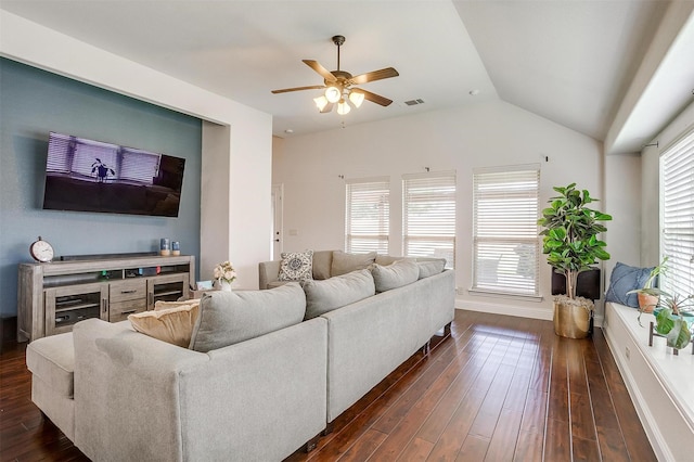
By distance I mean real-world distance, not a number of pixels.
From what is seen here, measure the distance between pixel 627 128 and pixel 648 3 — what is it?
1.63 m

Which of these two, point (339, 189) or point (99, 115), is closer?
point (99, 115)

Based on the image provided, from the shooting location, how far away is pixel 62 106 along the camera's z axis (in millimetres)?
4047

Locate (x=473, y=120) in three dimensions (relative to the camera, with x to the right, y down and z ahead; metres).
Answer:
(1.93, -1.68, 5.34)

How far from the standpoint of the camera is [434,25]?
10.6 feet

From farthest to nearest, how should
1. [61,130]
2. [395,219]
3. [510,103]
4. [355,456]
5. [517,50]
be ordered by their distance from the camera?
[395,219], [510,103], [61,130], [517,50], [355,456]

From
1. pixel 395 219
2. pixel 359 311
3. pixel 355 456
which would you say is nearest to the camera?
pixel 355 456

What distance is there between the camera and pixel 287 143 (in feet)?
24.2

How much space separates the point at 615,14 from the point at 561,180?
2.92m

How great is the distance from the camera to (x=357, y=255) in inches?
199

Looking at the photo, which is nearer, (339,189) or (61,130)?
(61,130)

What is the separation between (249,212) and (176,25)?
8.99 ft

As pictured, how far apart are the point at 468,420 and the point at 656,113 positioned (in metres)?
2.87

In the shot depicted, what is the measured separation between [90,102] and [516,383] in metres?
5.50

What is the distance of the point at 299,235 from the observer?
280 inches

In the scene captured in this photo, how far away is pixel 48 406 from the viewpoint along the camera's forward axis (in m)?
2.00

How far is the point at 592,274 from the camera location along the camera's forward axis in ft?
13.7

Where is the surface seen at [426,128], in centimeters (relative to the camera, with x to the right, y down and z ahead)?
(131, -168, 574)

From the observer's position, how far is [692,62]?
6.61 ft

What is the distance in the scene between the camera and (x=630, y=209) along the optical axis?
4.21 meters

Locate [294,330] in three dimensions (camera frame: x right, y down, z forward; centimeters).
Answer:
(-27, 50, 177)

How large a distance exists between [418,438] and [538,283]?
3.67m
